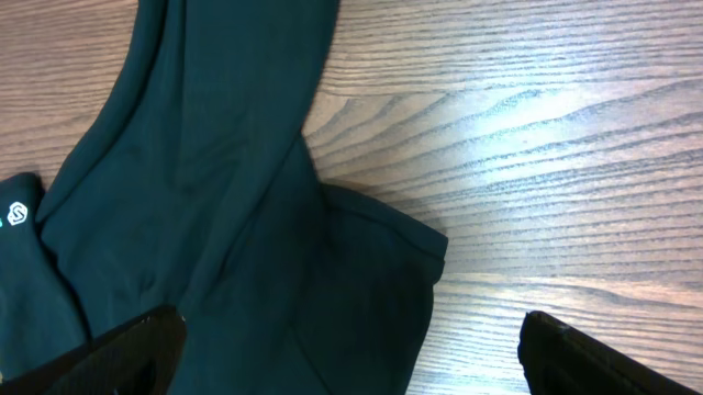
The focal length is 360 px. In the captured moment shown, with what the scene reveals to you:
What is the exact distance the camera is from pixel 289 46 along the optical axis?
23.1cm

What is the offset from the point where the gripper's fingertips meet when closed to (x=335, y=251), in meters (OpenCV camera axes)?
(-0.011, 0.003, 0.151)

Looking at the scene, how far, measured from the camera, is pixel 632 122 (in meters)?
0.209

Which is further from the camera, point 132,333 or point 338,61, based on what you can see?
point 338,61

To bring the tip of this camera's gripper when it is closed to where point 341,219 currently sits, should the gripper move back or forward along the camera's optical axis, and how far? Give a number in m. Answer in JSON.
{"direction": "forward", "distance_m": 0.148}

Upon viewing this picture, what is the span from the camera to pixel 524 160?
224mm

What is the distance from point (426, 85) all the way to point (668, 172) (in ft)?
0.498

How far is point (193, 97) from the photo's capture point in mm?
252

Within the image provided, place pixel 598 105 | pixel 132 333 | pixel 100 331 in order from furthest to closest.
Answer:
pixel 100 331
pixel 598 105
pixel 132 333

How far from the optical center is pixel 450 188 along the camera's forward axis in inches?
9.24

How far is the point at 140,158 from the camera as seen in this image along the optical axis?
271mm

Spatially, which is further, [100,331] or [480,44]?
[100,331]

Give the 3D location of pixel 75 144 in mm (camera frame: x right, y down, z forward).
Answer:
(-228, -45, 290)

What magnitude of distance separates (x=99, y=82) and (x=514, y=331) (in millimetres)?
360

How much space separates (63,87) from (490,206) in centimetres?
34.3

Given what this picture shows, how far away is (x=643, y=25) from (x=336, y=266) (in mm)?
234

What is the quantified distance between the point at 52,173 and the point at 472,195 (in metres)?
0.339

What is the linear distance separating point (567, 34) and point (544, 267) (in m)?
0.143

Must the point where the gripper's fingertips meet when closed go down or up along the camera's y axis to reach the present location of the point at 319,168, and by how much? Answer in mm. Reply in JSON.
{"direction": "up", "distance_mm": 55}

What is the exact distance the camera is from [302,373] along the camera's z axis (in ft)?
0.872

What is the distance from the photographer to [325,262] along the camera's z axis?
24.8cm

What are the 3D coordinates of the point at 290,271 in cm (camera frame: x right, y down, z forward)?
(-4.3, 5.1, 24.8)

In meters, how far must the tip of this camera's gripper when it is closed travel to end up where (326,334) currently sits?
0.176

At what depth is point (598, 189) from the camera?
0.217m

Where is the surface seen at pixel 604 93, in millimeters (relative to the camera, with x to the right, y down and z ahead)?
(150, -62, 210)

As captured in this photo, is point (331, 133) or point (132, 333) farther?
point (331, 133)

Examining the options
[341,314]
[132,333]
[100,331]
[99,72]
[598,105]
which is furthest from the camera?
[100,331]
